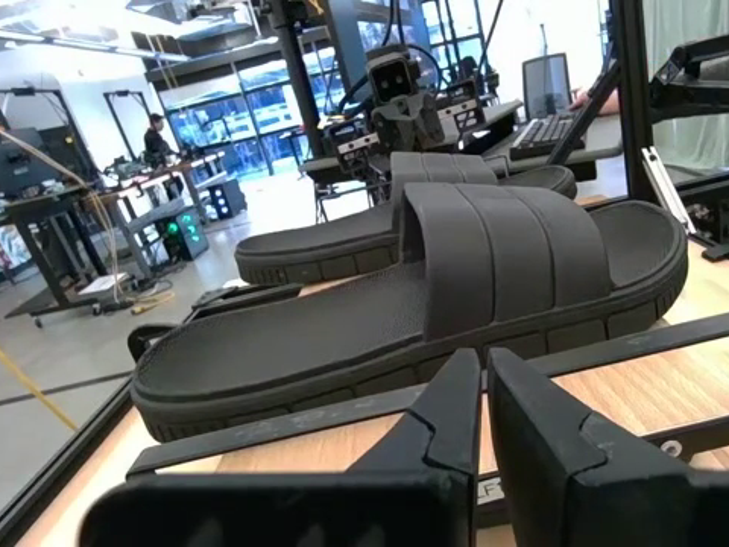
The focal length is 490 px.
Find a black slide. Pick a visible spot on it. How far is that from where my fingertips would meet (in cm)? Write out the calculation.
Where the fingertips would meet: at (479, 364), depth ≈ 11.0 cm
Black slide: at (532, 275), depth ≈ 20.1 cm
Ahead = object depth − fingertip depth = 20.1 − 11.0 = 9.1 cm
Right of the fingertips ≈ 3.0 cm
Down from the fingertips ≈ -2.0 cm
Straight-line distance = √(ahead² + right² + down²) = √(9.1² + 3.0² + (-2.0)²) = 9.8 cm
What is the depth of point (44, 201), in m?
3.949
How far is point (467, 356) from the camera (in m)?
0.100
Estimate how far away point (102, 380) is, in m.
2.842
